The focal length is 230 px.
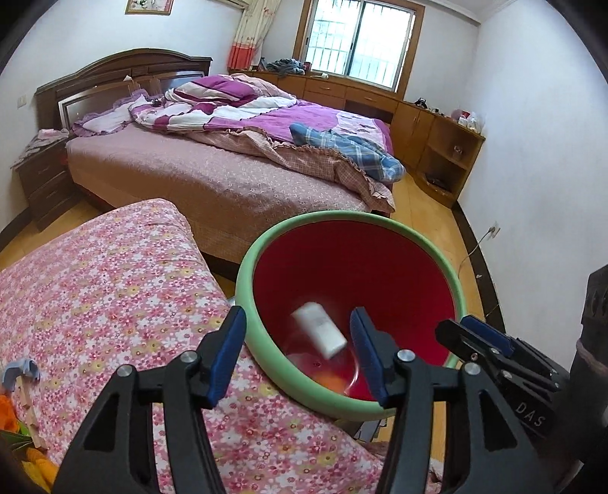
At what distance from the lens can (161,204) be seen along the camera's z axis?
29.8cm

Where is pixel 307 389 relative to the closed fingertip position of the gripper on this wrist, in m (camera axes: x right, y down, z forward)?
(0.004, 0.057, 0.005)

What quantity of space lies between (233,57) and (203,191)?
3045mm

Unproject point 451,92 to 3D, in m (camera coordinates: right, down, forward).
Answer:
(1.902, -2.005, 1.978)

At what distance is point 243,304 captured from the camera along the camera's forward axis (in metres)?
0.174

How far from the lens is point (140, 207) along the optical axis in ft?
0.922

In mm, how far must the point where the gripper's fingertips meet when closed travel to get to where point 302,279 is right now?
190

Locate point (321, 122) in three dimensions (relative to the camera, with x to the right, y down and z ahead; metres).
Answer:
(0.112, -0.721, 1.166)

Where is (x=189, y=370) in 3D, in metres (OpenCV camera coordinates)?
(-0.039, 0.042, 0.068)

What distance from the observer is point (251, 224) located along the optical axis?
63.1cm

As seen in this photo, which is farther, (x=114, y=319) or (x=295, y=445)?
(x=114, y=319)

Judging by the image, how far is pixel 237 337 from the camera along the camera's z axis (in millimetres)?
99

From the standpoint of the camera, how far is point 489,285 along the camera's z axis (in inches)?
41.37

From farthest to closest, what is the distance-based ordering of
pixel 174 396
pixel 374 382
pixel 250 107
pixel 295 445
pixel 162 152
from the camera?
pixel 250 107 > pixel 162 152 > pixel 295 445 > pixel 374 382 > pixel 174 396

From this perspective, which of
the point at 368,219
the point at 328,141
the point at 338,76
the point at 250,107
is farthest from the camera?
the point at 338,76

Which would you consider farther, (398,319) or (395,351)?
(398,319)

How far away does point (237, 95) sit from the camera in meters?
1.248

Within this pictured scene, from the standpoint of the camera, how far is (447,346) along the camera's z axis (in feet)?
0.417

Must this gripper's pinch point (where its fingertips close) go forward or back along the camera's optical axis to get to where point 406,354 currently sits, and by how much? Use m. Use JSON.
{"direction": "back", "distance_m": 0.055}

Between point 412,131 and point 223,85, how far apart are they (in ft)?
6.640

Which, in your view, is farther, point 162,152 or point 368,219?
point 162,152

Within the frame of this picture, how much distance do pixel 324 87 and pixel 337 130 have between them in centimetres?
187.8

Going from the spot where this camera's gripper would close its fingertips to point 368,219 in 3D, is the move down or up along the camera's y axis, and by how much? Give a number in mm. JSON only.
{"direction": "up", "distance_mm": 78}

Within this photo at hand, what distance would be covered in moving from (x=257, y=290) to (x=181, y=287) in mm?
75

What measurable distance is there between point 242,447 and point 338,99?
119.05 inches

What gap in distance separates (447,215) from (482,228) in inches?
20.75

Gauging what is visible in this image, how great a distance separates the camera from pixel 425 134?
81.50 inches
